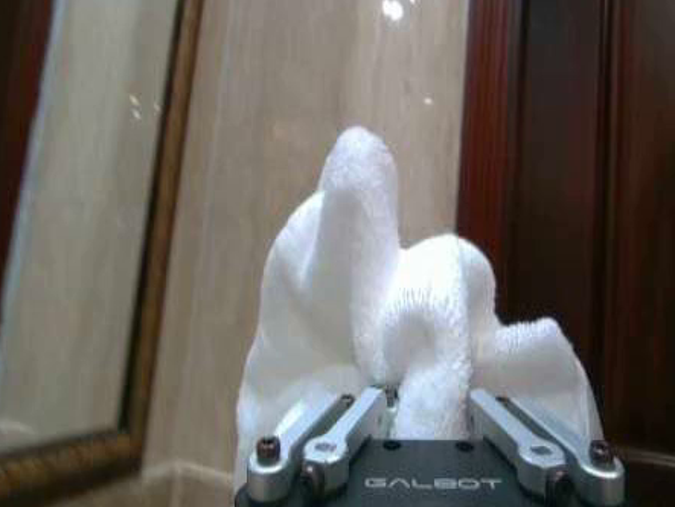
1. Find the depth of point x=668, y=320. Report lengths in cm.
64.6 centimeters
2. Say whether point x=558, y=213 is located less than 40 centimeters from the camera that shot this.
no
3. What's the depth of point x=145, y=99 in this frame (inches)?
31.8 inches
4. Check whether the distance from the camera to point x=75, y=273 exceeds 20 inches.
yes
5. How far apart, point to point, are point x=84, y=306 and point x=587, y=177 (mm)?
781 millimeters
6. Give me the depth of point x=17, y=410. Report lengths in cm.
82.0 centimeters
